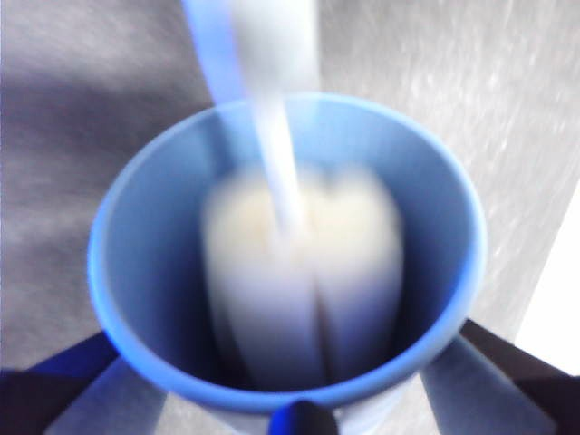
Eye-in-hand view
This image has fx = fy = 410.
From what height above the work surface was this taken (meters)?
0.130 metres
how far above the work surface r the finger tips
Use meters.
0.053 metres
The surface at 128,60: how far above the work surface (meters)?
0.000 metres
